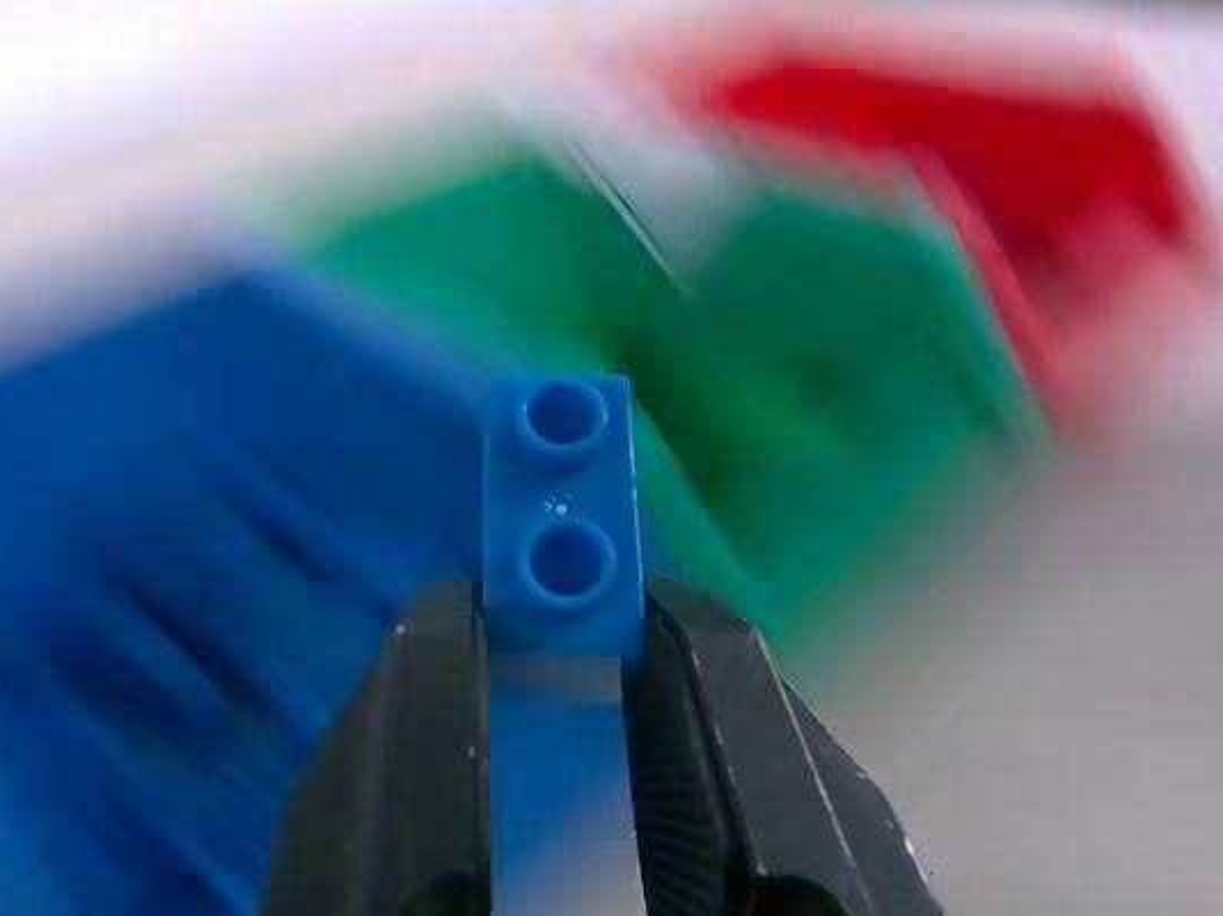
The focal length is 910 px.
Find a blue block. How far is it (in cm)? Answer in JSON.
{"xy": [564, 550], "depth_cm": 8.9}
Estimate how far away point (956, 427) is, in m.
0.23
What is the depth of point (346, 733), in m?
0.07
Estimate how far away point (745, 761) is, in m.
0.06
